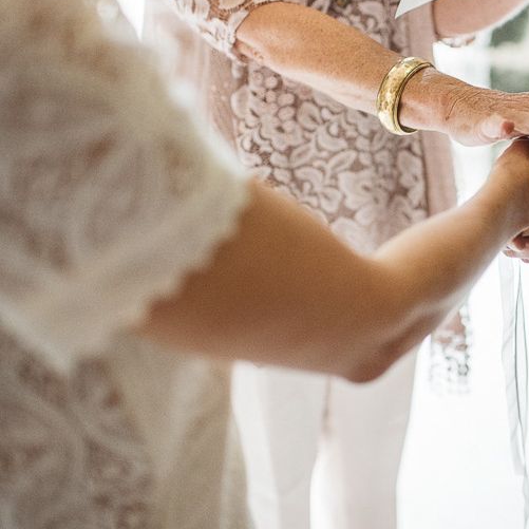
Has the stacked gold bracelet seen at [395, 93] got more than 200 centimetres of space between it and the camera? No.
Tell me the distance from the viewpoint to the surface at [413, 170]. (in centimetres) Estimated at 136.6 centimetres.
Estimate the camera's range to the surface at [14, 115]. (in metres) About 0.769 metres.
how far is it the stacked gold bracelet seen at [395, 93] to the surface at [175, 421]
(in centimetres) About 44.5 centimetres, straight-line.
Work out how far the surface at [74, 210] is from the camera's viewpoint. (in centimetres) Its depth is about 77.8 centimetres.
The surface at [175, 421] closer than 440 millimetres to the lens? No.
